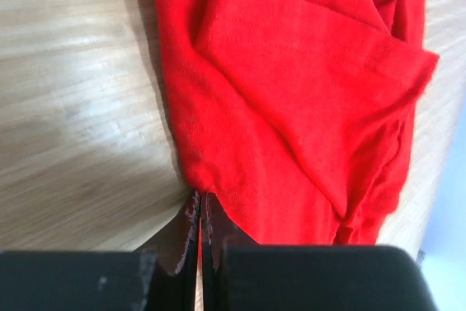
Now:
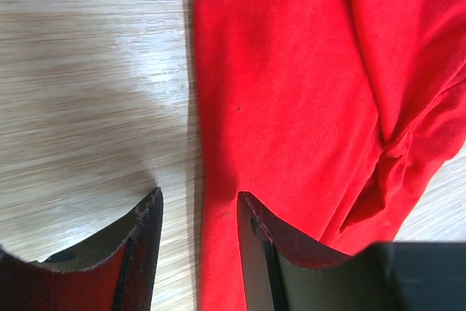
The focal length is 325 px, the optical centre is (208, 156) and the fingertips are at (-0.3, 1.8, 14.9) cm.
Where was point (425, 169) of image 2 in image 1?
[376, 222]
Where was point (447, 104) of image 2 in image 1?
[380, 179]
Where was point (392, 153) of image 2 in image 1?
[349, 225]
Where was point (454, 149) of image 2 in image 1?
[394, 206]
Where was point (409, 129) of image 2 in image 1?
[357, 207]
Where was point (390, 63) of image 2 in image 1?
[332, 178]
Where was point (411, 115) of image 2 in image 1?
[357, 200]
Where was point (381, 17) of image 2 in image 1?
[319, 159]
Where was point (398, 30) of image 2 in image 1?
[331, 155]
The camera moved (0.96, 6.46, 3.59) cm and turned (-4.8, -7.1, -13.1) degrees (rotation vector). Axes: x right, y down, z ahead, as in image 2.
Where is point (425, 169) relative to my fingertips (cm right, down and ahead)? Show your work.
In image 1: (376, 222)
Lens distortion: small
Without the rotation = (376, 222) rotated by (4.8, 7.1, 13.1) degrees = (409, 241)
Shift in y = 241 - 169 = 72 px
Pixels from centre = 241 - 156 = 85 px
Depth = (focal length × move down - pixels from centre × move ahead) / shift = (325 × 6.46 - 85 × 3.59) / 72 = (2099.5 - 305.15) / 72 = 1794.35 / 72 = 24.9 cm
Right of the camera ≈ 16.9 cm
Down from the camera ≈ 1.0 cm
From the fingertips = (right, down, depth) - fingertips = (16.9, 1.0, 24.9) - (-0.3, 1.8, 14.9) = (17.2, -0.8, 10.0) cm
Between the fingers? no
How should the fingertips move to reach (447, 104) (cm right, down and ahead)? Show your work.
In image 1: (380, 179)
Lens distortion: small
Without the rotation = (380, 179) rotated by (4.8, 7.1, 13.1) degrees = (426, 198)
Shift in y = 198 - 104 = 94 px
Pixels from centre = 198 - 156 = 42 px
Depth = (focal length × move down - pixels from centre × move ahead) / shift = (325 × 6.46 - 42 × 3.59) / 94 = (2099.5 - 150.78) / 94 = 1948.72 / 94 = 20.7 cm
Right of the camera ≈ 15.4 cm
Down from the camera ≈ -3.3 cm
From the fingertips = (right, down, depth) - fingertips = (15.4, -3.3, 20.7) - (-0.3, 1.8, 14.9) = (15.7, -5.1, 5.8) cm
Between the fingers? no
